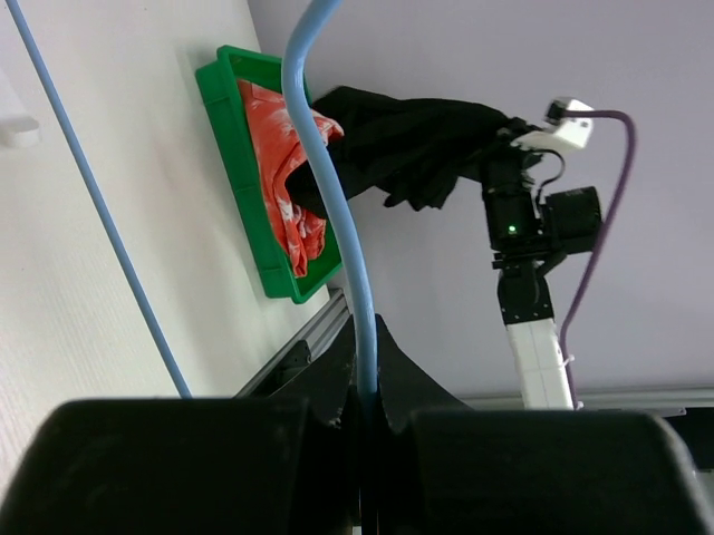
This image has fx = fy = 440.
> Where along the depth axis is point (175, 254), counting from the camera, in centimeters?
Around 51.6 cm.
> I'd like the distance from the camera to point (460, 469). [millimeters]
30 mm or so.
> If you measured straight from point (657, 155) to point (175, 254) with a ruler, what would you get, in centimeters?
That's roughly 73.6 cm.
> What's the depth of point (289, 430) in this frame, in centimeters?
3.4 cm or so.
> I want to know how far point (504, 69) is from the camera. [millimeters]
Its depth is about 717 mm.
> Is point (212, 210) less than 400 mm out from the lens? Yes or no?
No.
